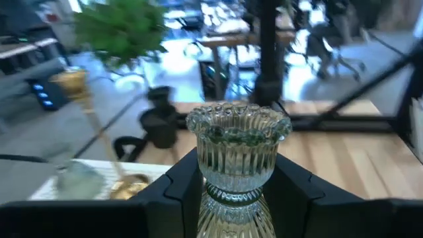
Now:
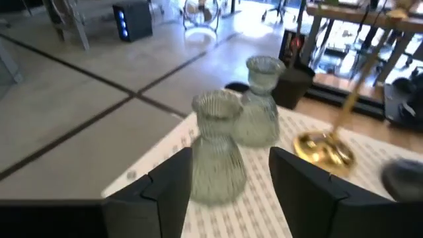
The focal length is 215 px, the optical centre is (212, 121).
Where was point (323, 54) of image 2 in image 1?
[239, 72]
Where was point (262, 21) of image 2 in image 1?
[185, 55]
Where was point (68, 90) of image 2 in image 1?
out of view
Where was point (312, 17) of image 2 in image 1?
[209, 48]
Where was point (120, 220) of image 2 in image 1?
on the gripper
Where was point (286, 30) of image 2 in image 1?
[199, 61]
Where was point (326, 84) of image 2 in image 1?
hidden
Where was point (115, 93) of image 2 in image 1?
[47, 168]
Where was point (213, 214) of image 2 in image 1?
out of view
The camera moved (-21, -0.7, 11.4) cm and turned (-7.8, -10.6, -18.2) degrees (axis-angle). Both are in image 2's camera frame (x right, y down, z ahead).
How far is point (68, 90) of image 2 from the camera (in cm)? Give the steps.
Same point in image 1: out of view, so can't triangulate
Depth by eye: about 226.4 cm
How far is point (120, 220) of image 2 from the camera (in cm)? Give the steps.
Same point in image 1: it moves with the camera, so can't triangulate
Depth by eye: about 4.0 cm
